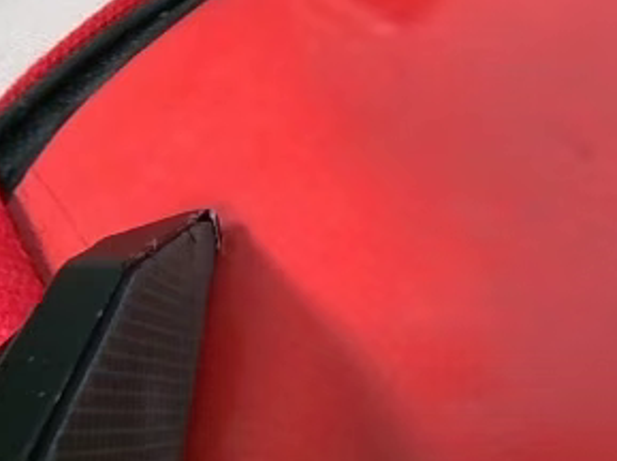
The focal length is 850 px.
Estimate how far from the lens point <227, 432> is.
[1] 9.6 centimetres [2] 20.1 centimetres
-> [1]
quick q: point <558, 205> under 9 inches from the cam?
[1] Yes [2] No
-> [1]
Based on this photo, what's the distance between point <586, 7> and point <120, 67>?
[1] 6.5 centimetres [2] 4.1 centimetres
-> [1]
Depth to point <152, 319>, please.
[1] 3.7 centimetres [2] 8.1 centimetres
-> [2]
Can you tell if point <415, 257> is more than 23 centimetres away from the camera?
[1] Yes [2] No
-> [2]
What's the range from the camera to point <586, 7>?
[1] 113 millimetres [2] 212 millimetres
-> [1]
